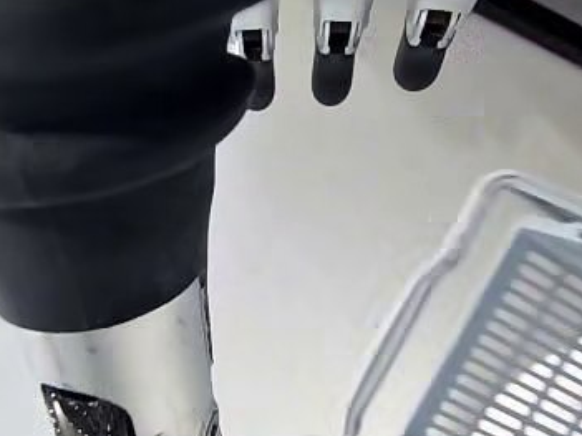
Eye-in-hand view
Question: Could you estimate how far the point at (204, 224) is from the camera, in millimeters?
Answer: I'd estimate 82 millimeters.

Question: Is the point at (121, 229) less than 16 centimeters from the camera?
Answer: yes

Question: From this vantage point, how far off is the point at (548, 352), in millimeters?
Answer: Its depth is about 522 millimeters.

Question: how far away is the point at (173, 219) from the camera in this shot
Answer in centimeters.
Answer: Approximately 7.3 centimeters.

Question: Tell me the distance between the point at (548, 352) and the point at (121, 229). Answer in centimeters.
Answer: Roughly 54.9 centimeters in a straight line.

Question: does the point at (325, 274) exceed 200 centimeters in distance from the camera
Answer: no

